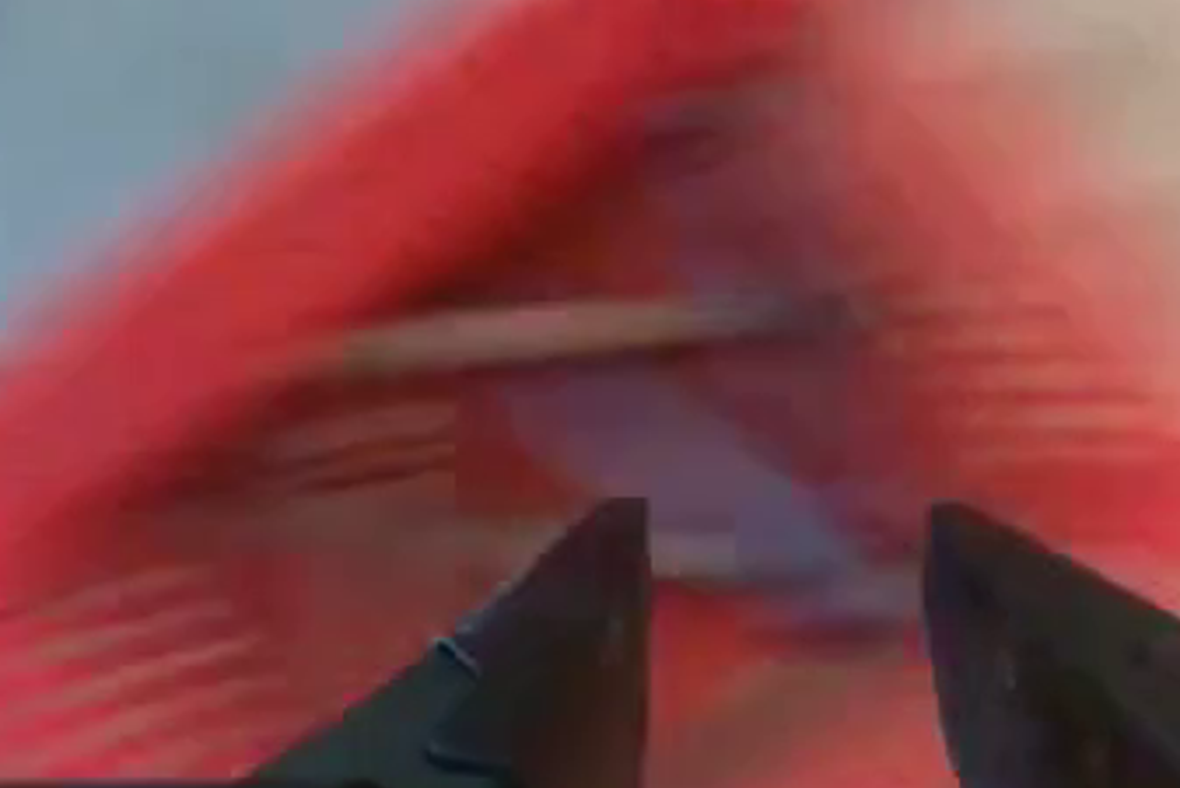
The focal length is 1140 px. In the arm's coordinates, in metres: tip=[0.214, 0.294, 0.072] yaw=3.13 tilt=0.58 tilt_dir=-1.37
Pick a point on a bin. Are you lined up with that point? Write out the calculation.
Bin: pixel (614, 379)
Where the gripper would land: (819, 571)
Offset right in the image: about -0.033 m
Offset up in the image: about 0.032 m
Image right, in the arm's axes = (cos(yaw), sin(yaw)) = (cos(3.13), sin(3.13)) = (-1.000, 0.012)
Image up, in the arm's axes = (-sin(yaw), cos(yaw)) = (-0.012, -1.000)
Move = offset right * image right + offset up * image up = -0.033 * (-1.000, 0.012) + 0.032 * (-0.012, -1.000) = (0.033, -0.032) m
New position = tip + move = (0.214, 0.294) + (0.033, -0.032) = (0.247, 0.262) m
Length of the move = sqrt(0.033^2 + (-0.032)^2) = 0.046 m
Lined up (within 0.02 m)? 0.046 >= 0.02, so no
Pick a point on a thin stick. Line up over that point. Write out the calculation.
Thin stick: pixel (544, 337)
Where the gripper would land: (819, 571)
Offset right in the image: about -0.045 m
Offset up in the image: about 0.038 m
Image right, in the arm's axes = (cos(yaw), sin(yaw)) = (cos(3.13), sin(3.13)) = (-1.000, 0.012)
Image up, in the arm's axes = (-sin(yaw), cos(yaw)) = (-0.012, -1.000)
Move = offset right * image right + offset up * image up = -0.045 * (-1.000, 0.012) + 0.038 * (-0.012, -1.000) = (0.045, -0.039) m
New position = tip + move = (0.214, 0.294) + (0.045, -0.039) = (0.259, 0.255) m
Length of the move = sqrt(0.045^2 + (-0.039)^2) = 0.060 m
Lined up before the move (within 0.02 m)? 0.060 >= 0.02, so no
